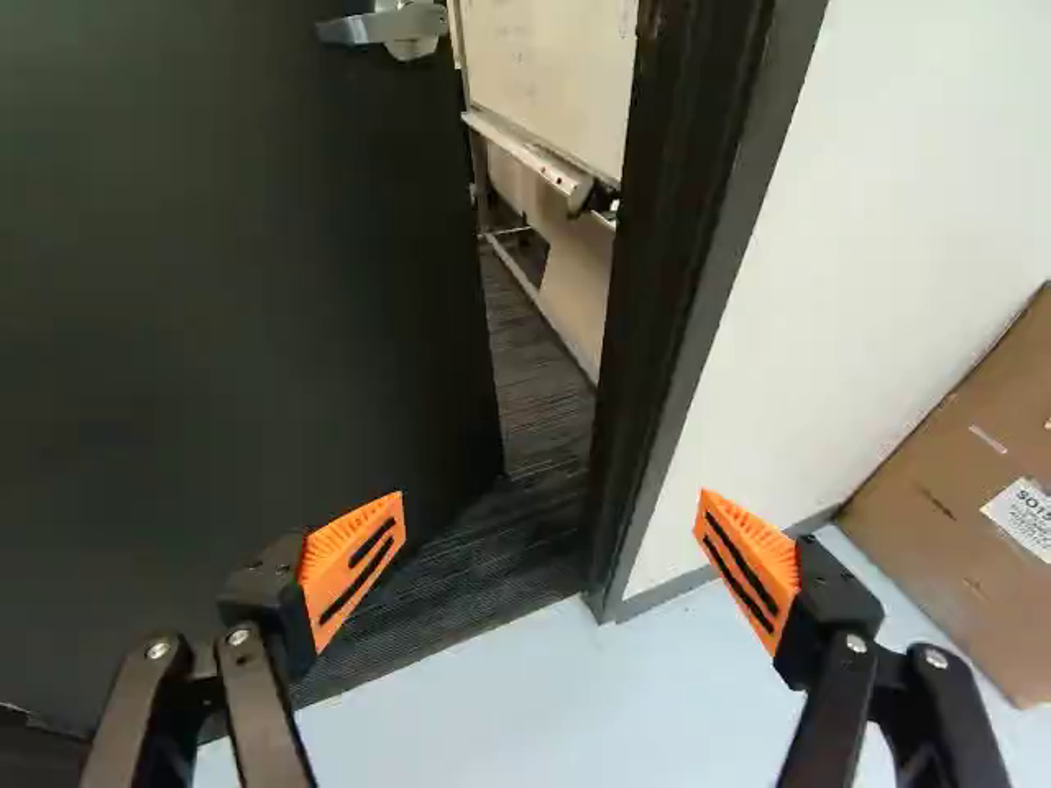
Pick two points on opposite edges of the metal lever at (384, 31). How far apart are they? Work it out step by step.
Real size ≈ 14.3 cm
Opposite edges: (317, 31), (447, 31)
Apparent size = 447 - 317 = 130 px
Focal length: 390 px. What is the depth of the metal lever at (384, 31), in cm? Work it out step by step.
Distance = focal length × real size / apparent size = 390 × 14.3 / 130 = 42.9 cm
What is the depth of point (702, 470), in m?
0.558
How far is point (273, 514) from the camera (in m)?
0.666
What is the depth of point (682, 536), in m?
0.711
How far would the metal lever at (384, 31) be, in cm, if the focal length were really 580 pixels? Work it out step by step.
Distance = focal length × real size / apparent size = 580 × 14.3 / 130 = 63.8 cm
